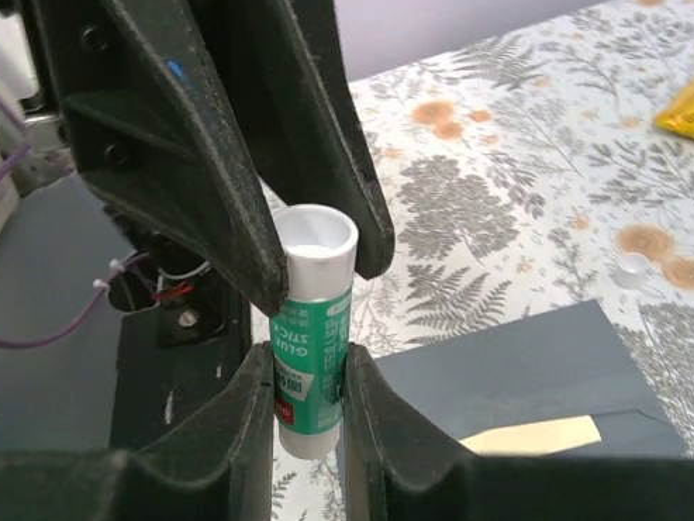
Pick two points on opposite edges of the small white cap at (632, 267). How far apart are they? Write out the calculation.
Actual span ~ 2.7 cm
Endpoints: (626, 287), (637, 254)
Span in the image = sqrt((637 - 626)**2 + (287 - 254)**2) = 35 px
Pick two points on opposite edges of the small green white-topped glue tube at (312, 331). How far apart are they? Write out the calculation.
Actual span ~ 1.7 cm
Endpoints: (270, 330), (347, 333)
Span in the image = sqrt((347 - 270)**2 + (333 - 330)**2) = 77 px
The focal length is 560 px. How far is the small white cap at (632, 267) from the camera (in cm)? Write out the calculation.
Depth = focal length * actual span / span in the image = 560 * 2.7 / 35 = 43.2 cm
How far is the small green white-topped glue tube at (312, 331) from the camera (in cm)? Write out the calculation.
Depth = focal length * actual span / span in the image = 560 * 1.7 / 77 = 12.4 cm
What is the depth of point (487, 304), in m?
0.447
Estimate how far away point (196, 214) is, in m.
0.130
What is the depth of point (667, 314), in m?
0.399
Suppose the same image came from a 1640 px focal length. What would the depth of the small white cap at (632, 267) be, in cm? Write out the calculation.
Depth = focal length * actual span / span in the image = 1640 * 2.7 / 35 = 126.5 cm
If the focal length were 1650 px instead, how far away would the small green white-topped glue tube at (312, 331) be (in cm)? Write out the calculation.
Depth = focal length * actual span / span in the image = 1650 * 1.7 / 77 = 36.4 cm
